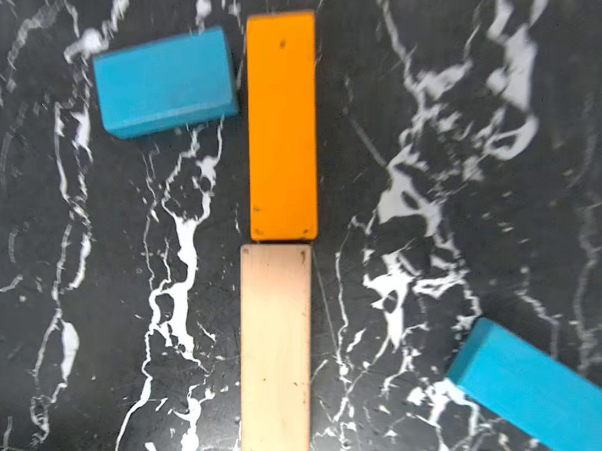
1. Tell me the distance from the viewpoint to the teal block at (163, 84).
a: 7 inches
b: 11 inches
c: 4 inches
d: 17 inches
a: 7 inches
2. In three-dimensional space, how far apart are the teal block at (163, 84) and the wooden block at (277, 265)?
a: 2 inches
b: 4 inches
b: 4 inches
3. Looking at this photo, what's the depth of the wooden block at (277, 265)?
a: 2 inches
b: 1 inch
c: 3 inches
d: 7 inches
d: 7 inches
